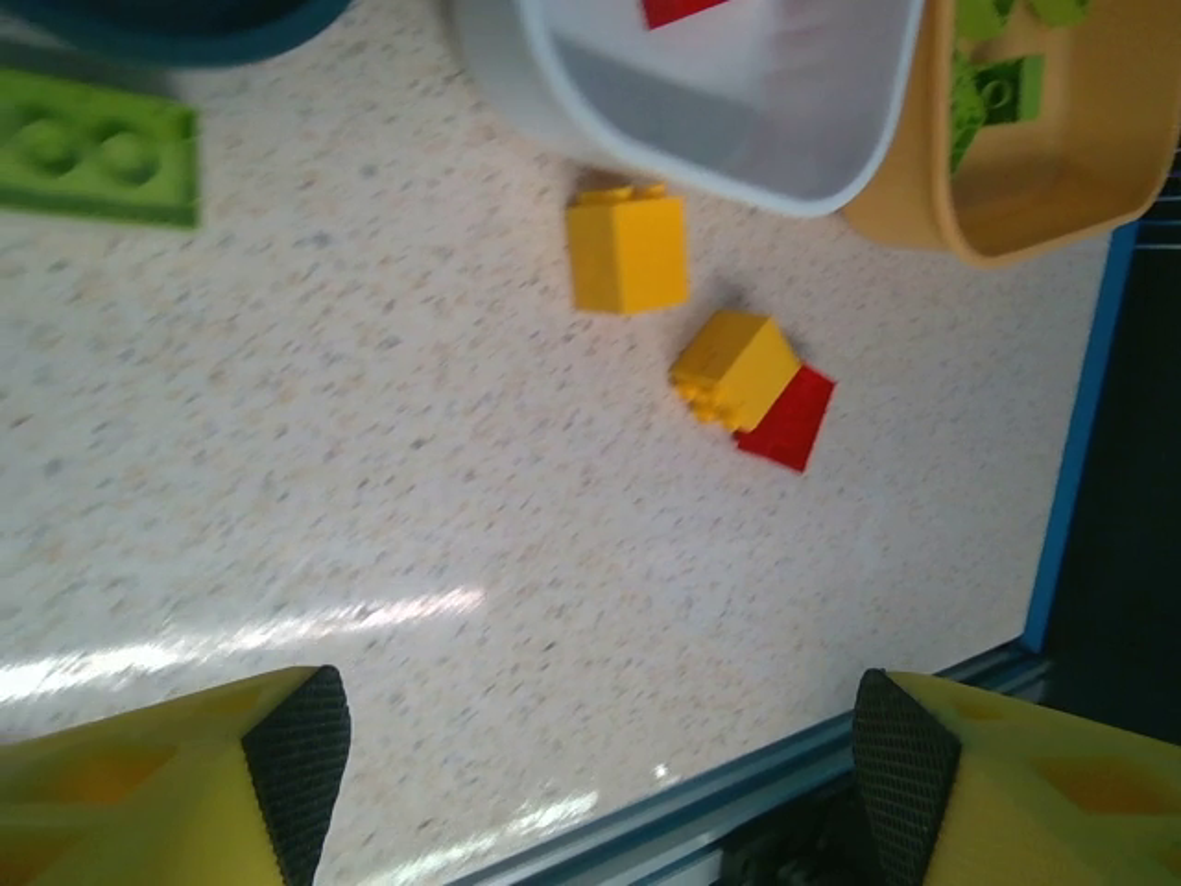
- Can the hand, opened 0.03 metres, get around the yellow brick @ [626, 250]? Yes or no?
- No
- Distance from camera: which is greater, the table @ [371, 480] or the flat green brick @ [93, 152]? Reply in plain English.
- Probably the table.
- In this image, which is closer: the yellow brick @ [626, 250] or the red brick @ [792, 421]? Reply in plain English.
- The nearer one is the yellow brick.
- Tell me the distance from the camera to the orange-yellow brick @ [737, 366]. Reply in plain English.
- It's roughly 0.291 metres from the lens.
